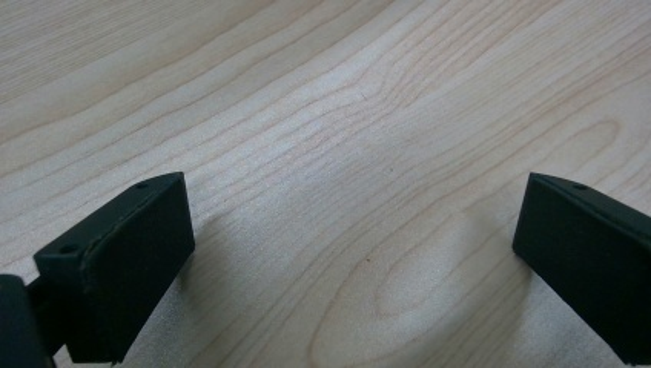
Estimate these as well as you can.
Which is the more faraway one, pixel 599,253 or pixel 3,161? Pixel 3,161
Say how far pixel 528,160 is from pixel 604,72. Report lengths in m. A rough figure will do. 0.06 meters
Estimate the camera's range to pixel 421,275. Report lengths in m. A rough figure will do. 0.10 meters
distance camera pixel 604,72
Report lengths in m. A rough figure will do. 0.13 meters
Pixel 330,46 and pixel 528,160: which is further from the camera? Pixel 330,46
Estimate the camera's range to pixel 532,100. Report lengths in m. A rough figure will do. 0.12 meters
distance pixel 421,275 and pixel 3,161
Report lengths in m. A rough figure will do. 0.14 meters
